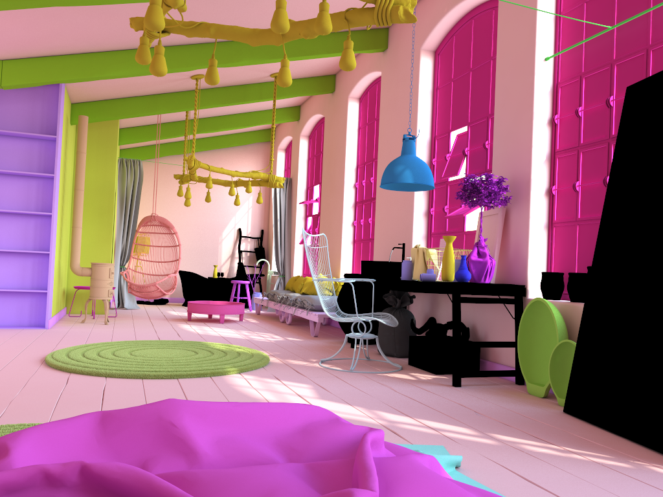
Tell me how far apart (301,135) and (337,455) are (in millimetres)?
10280

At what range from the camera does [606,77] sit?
171 inches

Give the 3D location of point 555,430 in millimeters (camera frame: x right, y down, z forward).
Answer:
(1292, 1007, 3305)

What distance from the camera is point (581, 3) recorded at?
15.2ft

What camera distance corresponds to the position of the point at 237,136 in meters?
13.0

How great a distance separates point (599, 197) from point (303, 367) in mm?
2771

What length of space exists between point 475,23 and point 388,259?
2.90m

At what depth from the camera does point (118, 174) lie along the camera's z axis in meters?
10.6

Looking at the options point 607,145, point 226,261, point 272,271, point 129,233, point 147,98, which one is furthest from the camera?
point 226,261

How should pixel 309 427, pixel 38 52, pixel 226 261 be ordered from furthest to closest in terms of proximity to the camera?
pixel 226 261, pixel 38 52, pixel 309 427

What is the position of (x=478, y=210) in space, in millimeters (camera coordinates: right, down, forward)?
(3281, -991, 12791)

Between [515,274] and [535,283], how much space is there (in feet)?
0.61

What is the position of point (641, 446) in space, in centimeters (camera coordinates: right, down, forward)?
(164, 101, 304)

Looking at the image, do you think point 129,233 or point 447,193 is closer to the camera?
point 447,193

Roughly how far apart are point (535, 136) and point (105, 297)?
19.1 feet

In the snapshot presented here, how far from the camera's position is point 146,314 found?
9469mm

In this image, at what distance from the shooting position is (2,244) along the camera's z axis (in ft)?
22.9

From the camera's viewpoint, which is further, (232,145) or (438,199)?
(232,145)

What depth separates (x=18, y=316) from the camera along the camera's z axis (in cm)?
703

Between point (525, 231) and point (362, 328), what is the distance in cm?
253

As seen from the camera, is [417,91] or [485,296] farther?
[417,91]

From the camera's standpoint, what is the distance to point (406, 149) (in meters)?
5.47

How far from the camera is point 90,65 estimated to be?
20.9ft
